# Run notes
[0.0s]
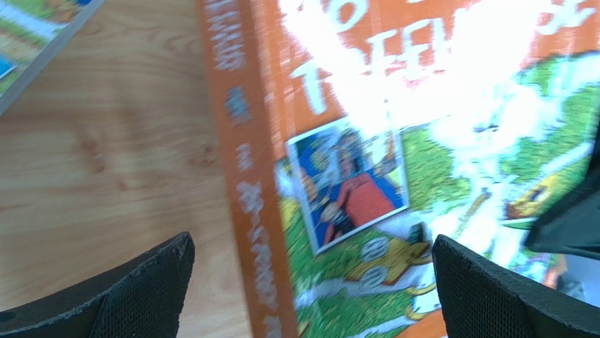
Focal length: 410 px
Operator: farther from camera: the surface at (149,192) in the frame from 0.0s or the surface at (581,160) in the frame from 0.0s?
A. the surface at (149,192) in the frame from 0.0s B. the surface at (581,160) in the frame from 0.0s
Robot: A.
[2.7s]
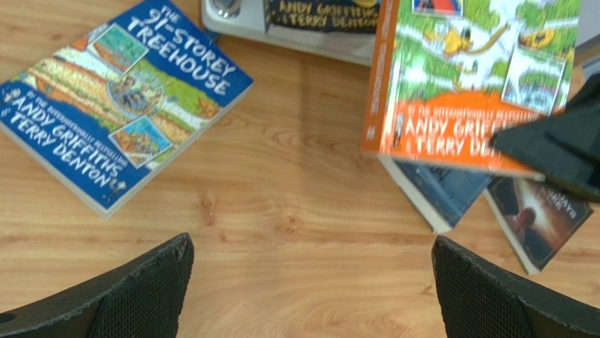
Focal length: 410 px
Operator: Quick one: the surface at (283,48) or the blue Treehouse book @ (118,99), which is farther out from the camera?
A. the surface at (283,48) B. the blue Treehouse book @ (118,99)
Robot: A.
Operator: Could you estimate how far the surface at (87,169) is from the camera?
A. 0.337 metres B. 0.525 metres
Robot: A.
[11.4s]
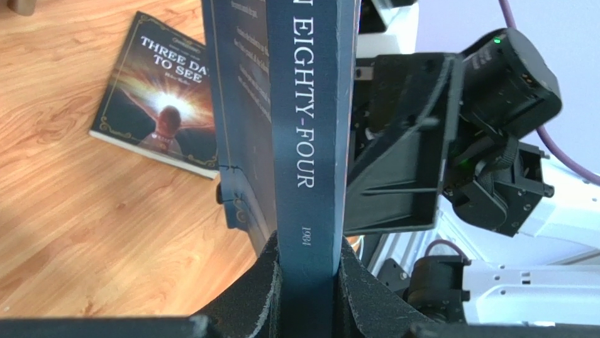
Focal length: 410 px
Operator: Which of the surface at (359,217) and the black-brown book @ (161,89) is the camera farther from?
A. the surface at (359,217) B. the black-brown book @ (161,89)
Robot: B.
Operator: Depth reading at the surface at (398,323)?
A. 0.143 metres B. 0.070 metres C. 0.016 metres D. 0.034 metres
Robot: B.
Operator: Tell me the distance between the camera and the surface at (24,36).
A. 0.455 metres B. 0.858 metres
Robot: A.
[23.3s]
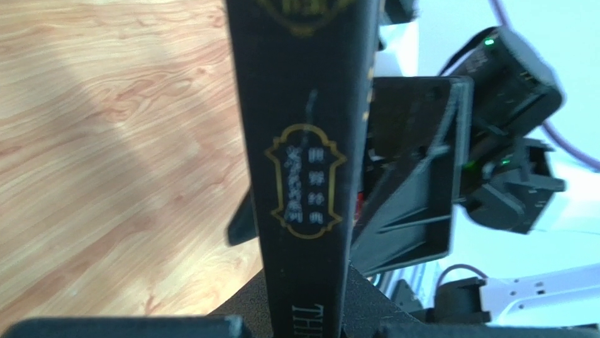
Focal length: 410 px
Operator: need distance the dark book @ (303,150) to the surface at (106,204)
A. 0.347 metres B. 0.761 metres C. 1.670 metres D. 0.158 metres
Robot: A.
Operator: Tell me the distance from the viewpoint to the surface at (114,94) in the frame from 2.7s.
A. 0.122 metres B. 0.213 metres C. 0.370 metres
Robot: C.
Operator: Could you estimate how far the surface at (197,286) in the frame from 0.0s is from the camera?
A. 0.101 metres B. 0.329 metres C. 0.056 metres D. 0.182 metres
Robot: B.
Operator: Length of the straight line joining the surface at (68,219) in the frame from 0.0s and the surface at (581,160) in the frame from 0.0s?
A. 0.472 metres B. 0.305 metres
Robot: B.
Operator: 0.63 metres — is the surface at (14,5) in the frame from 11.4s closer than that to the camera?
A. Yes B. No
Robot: A.
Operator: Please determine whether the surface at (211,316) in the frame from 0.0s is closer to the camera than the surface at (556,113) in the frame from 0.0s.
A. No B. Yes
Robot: A.
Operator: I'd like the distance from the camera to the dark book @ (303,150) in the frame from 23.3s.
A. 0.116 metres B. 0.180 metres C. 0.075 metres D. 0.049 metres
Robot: D.
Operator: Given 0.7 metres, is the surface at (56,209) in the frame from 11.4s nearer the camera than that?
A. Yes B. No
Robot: A.
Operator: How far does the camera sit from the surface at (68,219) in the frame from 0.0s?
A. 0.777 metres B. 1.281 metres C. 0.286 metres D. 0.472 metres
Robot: C.
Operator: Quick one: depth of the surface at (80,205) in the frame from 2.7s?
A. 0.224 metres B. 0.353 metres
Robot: B.
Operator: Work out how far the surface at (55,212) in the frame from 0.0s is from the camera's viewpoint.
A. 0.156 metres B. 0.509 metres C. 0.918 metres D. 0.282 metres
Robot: D.
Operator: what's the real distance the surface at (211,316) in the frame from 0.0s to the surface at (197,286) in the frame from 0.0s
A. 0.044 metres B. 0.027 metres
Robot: B.
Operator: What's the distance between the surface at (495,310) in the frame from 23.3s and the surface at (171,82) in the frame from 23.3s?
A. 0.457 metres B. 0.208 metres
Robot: A.
